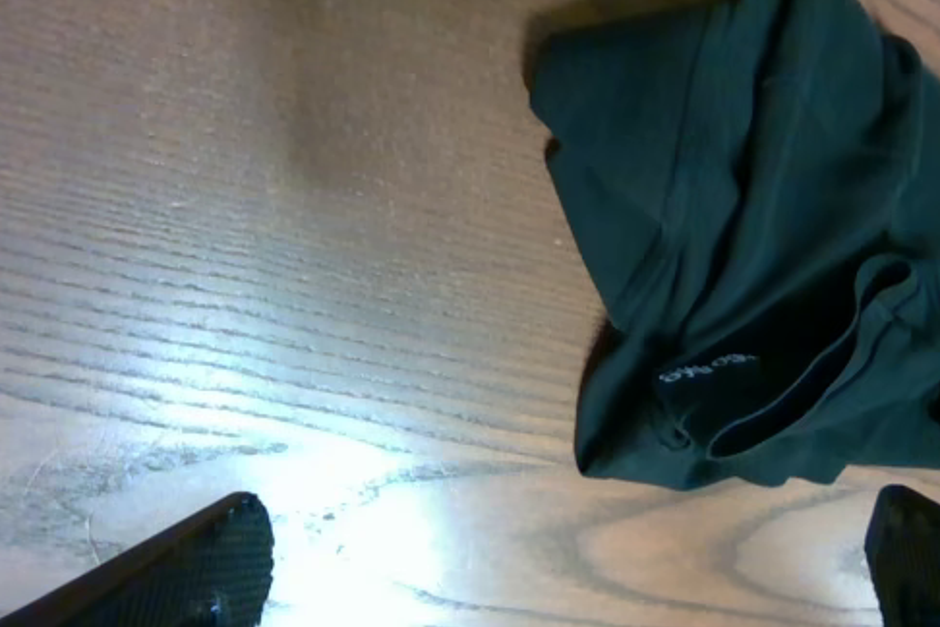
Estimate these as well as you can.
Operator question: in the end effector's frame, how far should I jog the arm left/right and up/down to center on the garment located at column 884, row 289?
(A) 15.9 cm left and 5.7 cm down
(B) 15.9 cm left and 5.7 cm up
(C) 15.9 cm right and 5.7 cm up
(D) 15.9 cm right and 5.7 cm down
D
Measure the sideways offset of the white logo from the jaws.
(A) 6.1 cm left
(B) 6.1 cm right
B
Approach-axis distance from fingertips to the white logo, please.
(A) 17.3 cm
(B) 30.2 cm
A
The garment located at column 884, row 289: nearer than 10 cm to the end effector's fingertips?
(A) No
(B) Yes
A
